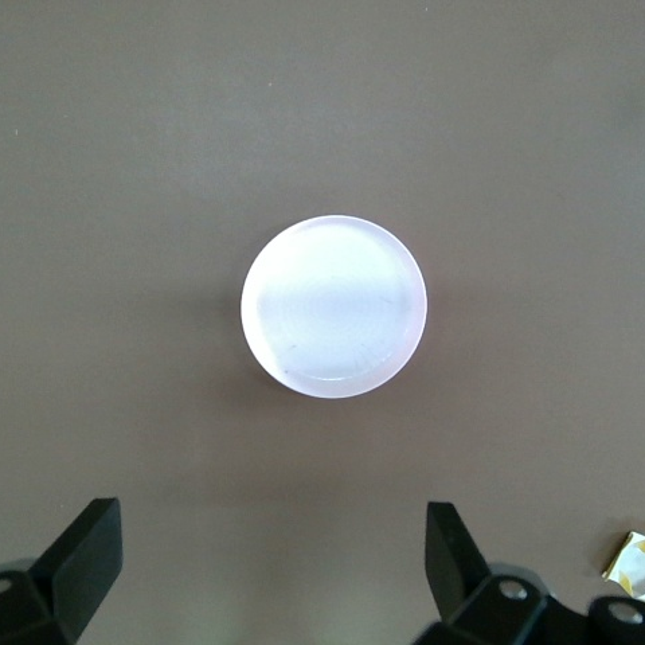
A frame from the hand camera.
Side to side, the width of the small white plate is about 0.185 m.
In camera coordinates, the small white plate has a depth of 0.533 m.
